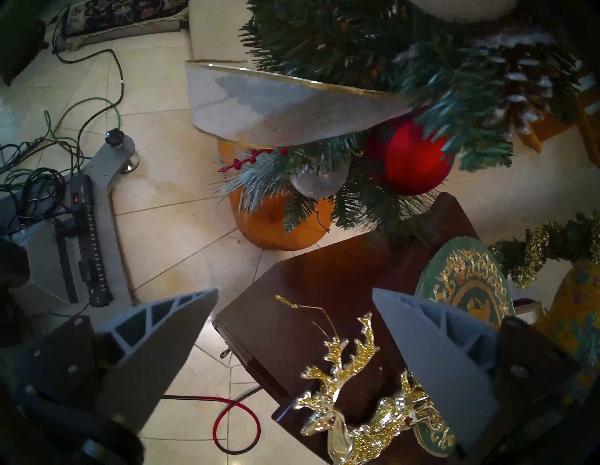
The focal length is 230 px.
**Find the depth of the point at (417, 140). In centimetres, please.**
Approximately 16.8 centimetres.

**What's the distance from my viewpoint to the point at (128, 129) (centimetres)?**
Approximately 76.8 centimetres.

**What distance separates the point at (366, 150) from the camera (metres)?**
Approximately 0.199 metres.

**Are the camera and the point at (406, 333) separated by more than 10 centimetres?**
No.

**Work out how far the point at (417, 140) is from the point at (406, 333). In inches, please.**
Approximately 5.9 inches.

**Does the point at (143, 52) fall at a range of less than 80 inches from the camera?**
Yes.

